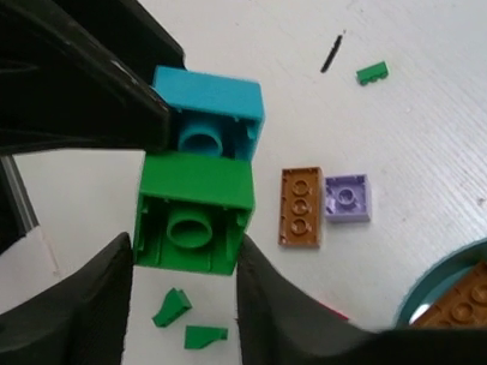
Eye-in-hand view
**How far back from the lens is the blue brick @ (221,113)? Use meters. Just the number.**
0.129

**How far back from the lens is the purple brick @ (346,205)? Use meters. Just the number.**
0.354

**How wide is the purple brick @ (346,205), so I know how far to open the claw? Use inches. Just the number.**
1.3

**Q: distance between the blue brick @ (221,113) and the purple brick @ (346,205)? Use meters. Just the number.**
0.250

